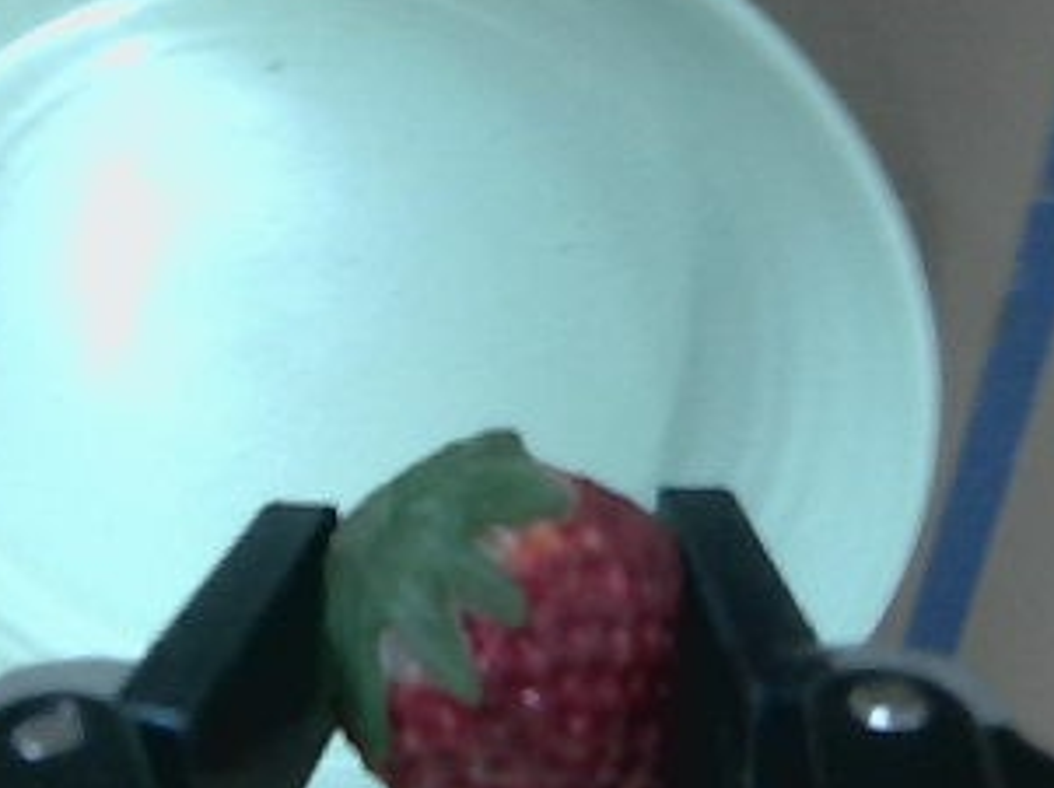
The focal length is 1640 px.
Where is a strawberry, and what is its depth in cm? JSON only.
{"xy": [502, 597], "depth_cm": 12.8}
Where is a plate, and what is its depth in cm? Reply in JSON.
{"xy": [190, 162], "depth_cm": 25.0}
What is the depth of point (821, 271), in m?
0.24
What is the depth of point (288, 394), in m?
0.27
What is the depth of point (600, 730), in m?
0.13
